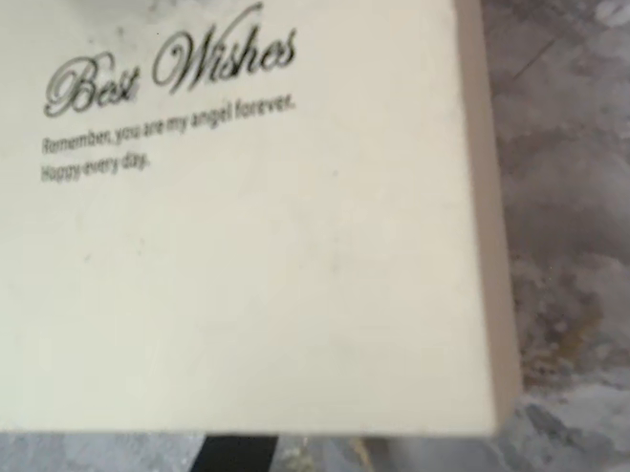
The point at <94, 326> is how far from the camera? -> 9.4 cm.
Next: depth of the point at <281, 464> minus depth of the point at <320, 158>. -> 2.8 cm.
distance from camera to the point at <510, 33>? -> 10.4 cm.
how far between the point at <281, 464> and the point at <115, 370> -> 3.5 cm.
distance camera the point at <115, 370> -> 9.1 cm.
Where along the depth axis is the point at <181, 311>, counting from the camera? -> 8.9 cm.
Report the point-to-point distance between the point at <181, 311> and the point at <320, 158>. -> 2.8 cm.
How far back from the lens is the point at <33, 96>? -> 10.4 cm.
